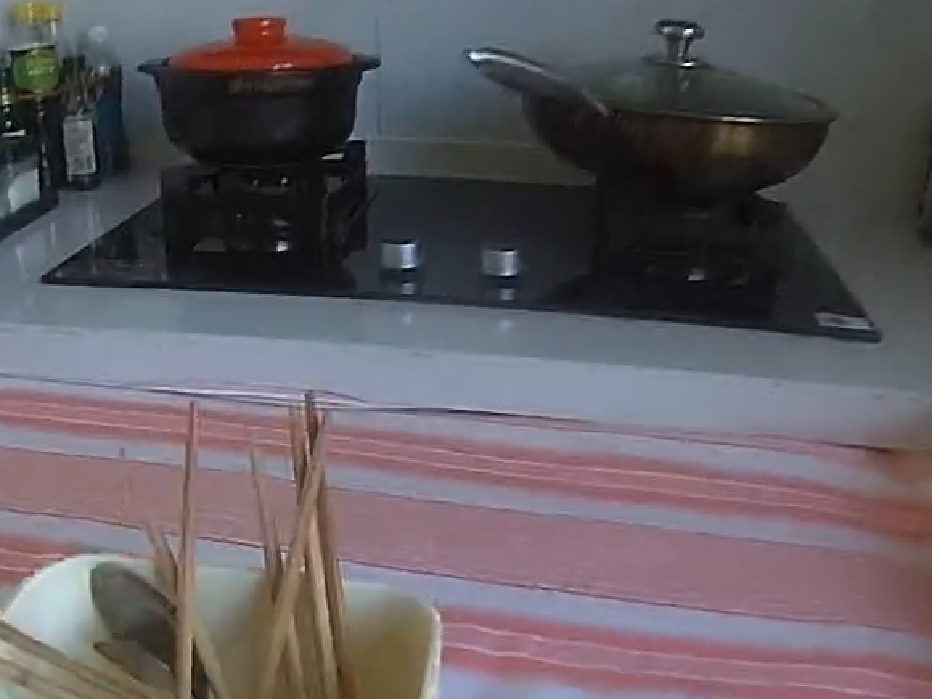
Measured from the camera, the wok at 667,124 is 31.0 inches away.
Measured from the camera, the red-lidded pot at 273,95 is 36.5 inches away.
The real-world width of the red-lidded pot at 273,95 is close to 8.0 inches.
